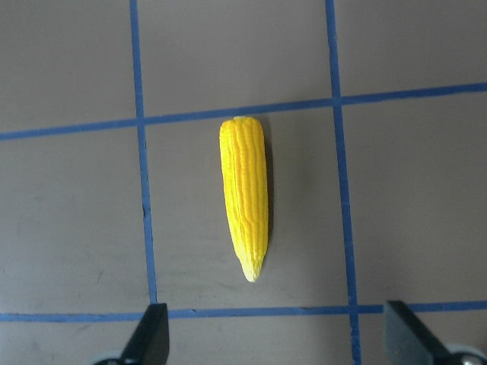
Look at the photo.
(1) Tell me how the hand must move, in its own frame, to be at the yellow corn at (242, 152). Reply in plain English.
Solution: To get to the yellow corn: 16 mm to the left, 68 mm up and 233 mm forward.
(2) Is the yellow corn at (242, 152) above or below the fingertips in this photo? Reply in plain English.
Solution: In the photo, the yellow corn at (242, 152) is above the fingertips.
